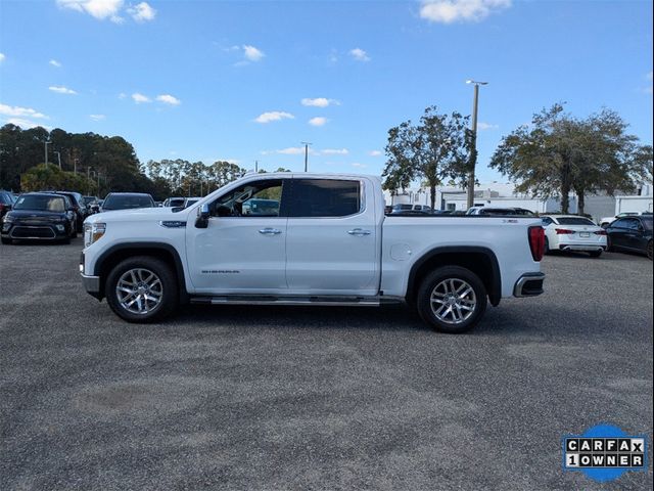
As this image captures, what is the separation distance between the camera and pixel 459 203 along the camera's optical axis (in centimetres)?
7106

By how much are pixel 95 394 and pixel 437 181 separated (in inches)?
1160

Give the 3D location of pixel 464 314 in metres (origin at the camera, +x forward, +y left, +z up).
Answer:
(6.45, -1.69, -0.85)

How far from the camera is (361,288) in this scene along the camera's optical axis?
6.43 metres

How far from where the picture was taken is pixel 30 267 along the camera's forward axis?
11383mm

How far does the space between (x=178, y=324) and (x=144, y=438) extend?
10.2 ft

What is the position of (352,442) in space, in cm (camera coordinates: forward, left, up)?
(355, -17, -133)

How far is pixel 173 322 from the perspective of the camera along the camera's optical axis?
6699 millimetres

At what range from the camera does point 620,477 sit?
309cm

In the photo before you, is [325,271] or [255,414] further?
[325,271]

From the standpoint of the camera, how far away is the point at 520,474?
10.4 ft

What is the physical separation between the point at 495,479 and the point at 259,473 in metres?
1.41

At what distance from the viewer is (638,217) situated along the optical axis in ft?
60.7

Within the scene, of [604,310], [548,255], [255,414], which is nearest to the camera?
[255,414]

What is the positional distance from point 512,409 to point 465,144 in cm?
2865

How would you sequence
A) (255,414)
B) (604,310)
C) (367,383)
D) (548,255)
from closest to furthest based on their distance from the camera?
(255,414), (367,383), (604,310), (548,255)

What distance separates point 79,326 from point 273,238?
261cm

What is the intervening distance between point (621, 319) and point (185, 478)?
669cm

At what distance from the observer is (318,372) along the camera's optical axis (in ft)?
16.1

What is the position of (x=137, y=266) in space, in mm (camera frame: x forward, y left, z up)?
(6523, 2358, -261)

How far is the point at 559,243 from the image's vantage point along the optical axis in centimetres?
1684

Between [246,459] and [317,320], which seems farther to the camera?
[317,320]

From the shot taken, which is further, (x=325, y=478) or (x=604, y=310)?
(x=604, y=310)
